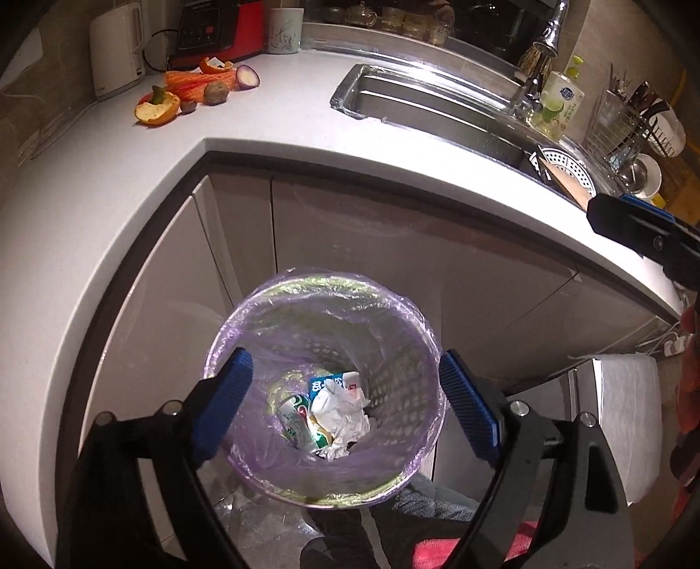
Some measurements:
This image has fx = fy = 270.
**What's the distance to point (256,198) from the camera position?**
29.6 cm

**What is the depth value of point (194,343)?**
31.8 cm

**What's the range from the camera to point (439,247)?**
31.5 cm

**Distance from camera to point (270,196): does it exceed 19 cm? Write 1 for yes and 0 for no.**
1

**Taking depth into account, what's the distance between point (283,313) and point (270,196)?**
13.7 cm

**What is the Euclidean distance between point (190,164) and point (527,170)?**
73.5 cm

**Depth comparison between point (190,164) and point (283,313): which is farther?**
point (283,313)

